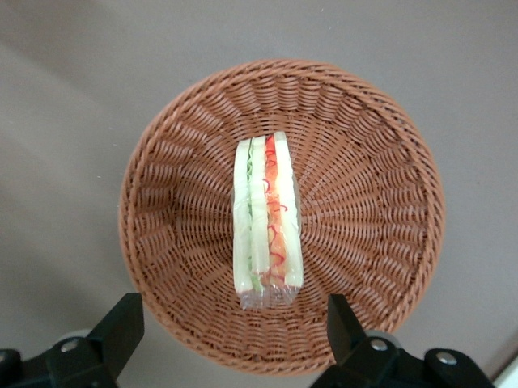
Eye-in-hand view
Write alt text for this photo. A wrapped sandwich lying in a round wicker basket, with black gripper fingers below.
How far forward along the gripper's pointing direction does the sandwich located at (267, 218) sit relative to the gripper's fingertips? Roughly is fine. Reply in plain English. 78 mm or so.
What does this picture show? It shows a top-down view of a packaged sandwich in a brown woven basket on a grey surface, with the two dark fingers of a gripper at the bottom.
Checking alignment with the basket located at (373, 243): does the arm go left or right? Reply in plain English. Right, I think.
How far off is the basket located at (373, 243) from whoever took this picture? Roughly is fine. Reply in plain English. Maybe 326 mm.
In which direction and by how much should the end effector translate sideways to align with the sandwich located at (267, 218)? Roughly is fine. Reply in plain English. Probably 17 mm to the right.
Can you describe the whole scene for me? A round, brown woven basket sits on a plain grey surface, seen from above. Inside it is a wrapped sandwich with white bread and red and green filling. Two black gripper fingers reach in from the bottom edge of the picture.
